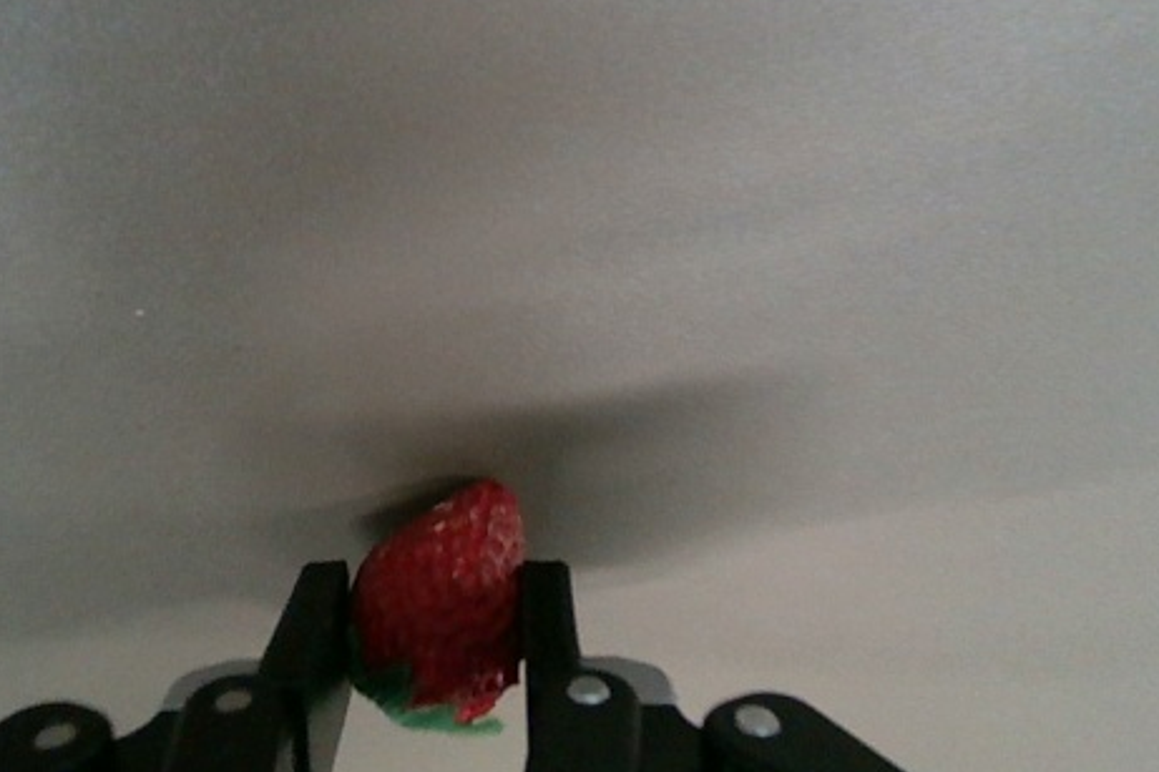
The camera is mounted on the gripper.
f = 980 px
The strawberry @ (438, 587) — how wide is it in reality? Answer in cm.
Roughly 2.5 centimetres.
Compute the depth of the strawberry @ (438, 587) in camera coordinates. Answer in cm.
Somewhere near 14.3 centimetres.
